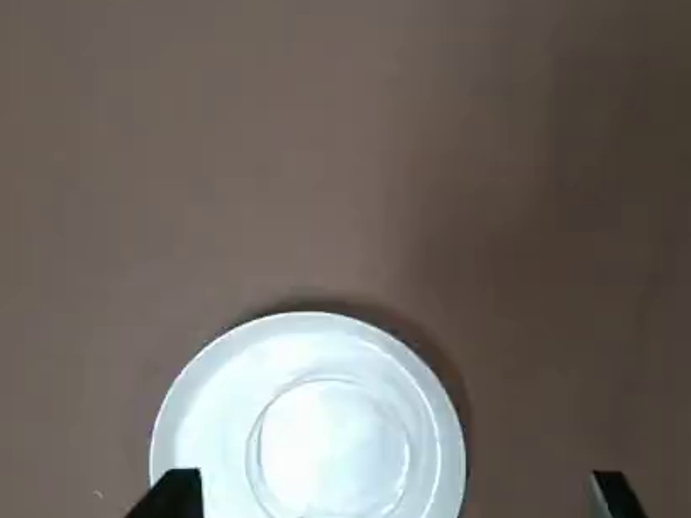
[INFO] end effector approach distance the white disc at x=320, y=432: 22.8 cm
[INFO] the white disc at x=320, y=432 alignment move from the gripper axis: 6.4 cm left / 7.7 cm down
